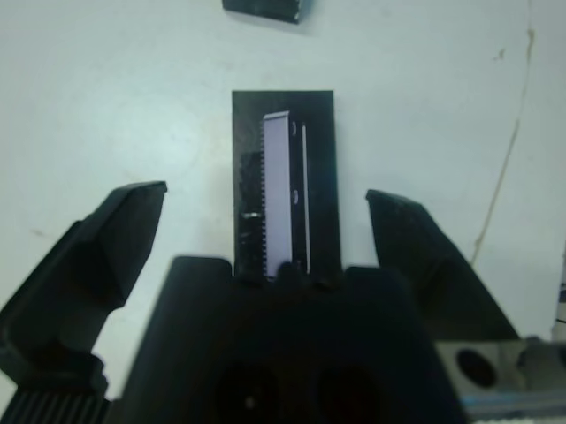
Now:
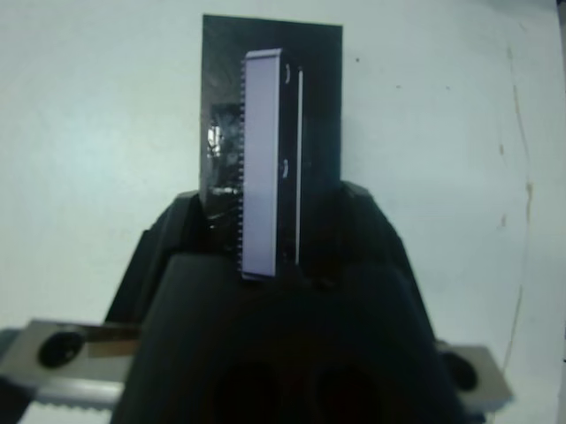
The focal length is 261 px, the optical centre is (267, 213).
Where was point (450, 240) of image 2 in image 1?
[443, 59]
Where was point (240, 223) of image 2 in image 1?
moved
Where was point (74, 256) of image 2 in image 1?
[90, 14]
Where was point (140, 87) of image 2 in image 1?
out of view
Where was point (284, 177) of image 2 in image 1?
moved
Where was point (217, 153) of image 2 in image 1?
moved
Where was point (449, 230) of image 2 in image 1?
[443, 49]
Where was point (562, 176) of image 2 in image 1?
out of view
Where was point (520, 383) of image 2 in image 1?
[513, 226]
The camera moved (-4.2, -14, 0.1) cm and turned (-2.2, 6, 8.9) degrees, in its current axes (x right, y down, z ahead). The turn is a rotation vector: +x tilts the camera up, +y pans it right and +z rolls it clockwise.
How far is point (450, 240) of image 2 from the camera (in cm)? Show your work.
Match in image 1: (443, 59)
Lens distortion: small
Without the rotation = (443, 59) rotated by (2.2, -6, -8.9) degrees = (384, 32)
Parallax in y = 32 − 240 = -208 px
Pixels from centre = 32 − 213 = -181 px
Depth = (focal length × move down − pixels from centre × move ahead) ÷ parallax = (261 × (-14) − (-181) × 0.1) ÷ (-208) = (-3654 − (-18.1)) ÷ (-208) = -3635.9 ÷ (-208) = 17.5 cm
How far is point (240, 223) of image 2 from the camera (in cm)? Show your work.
Match in image 1: it moved, so can't triangulate
Depth by eye ≈ 9.6 cm
